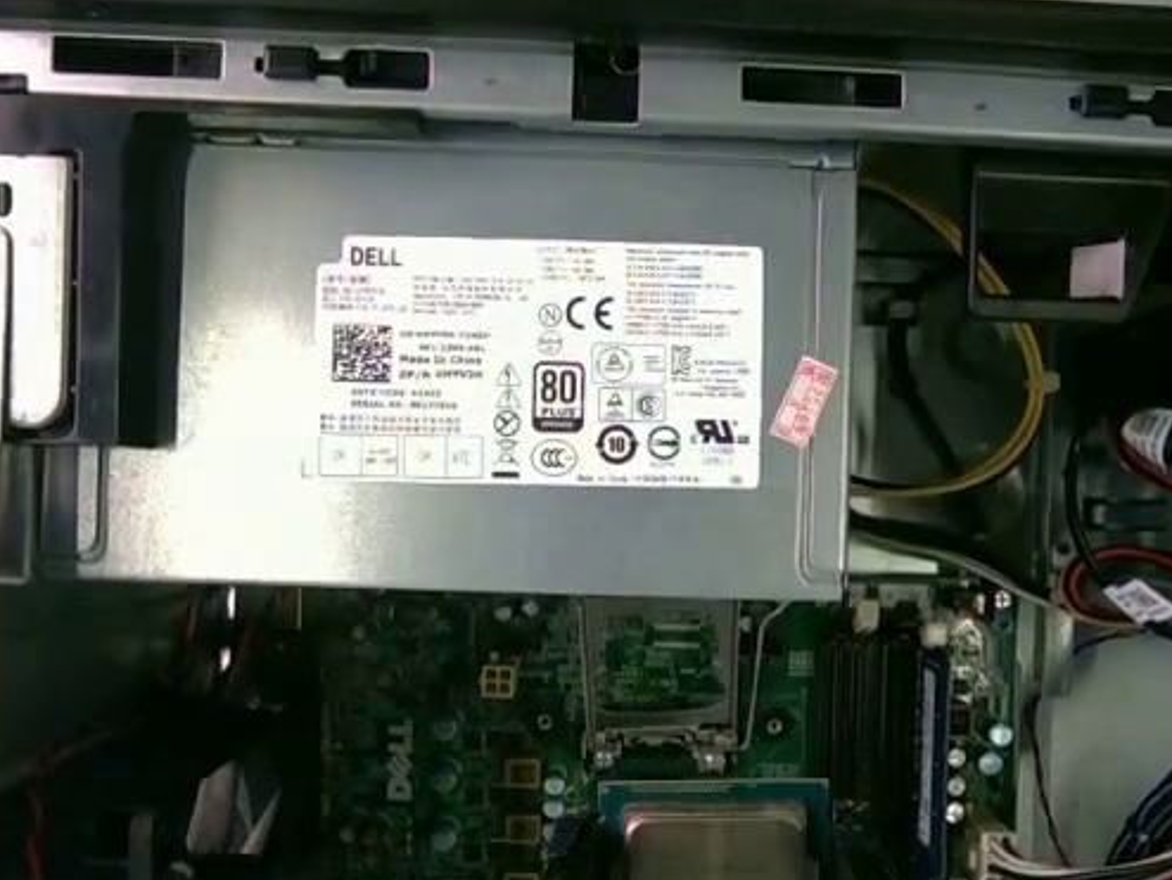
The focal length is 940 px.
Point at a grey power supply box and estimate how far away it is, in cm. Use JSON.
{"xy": [489, 361], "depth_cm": 16.3}
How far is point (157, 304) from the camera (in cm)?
15.8
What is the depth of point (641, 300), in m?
0.16
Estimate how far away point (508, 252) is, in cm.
16.3
